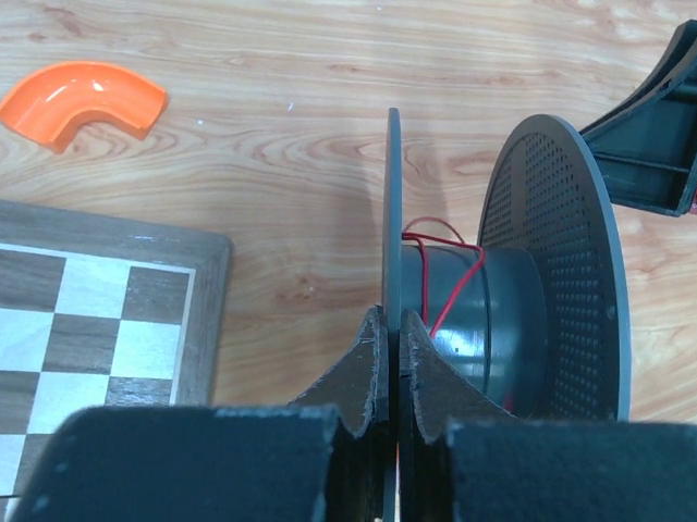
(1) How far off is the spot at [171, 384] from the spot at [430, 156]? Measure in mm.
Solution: 249
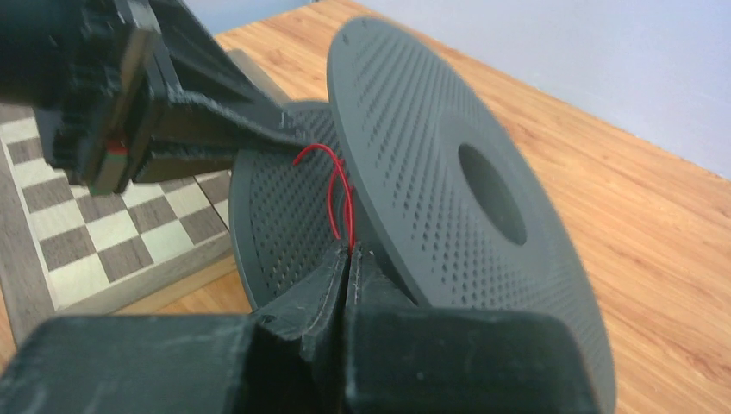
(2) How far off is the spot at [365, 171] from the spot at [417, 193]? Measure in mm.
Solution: 21
